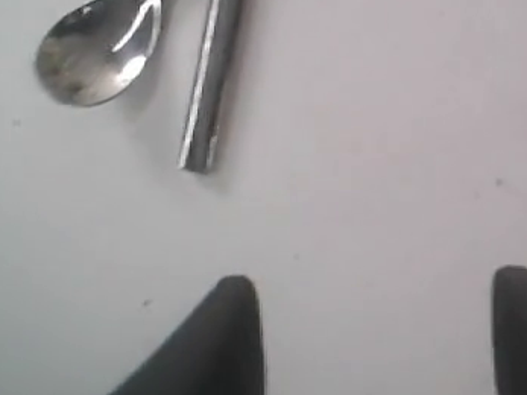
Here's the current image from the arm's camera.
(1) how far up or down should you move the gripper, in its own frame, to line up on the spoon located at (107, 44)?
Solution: up 24 millimeters
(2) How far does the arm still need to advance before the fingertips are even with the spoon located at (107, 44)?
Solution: 145 millimeters
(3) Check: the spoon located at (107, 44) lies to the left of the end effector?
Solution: yes
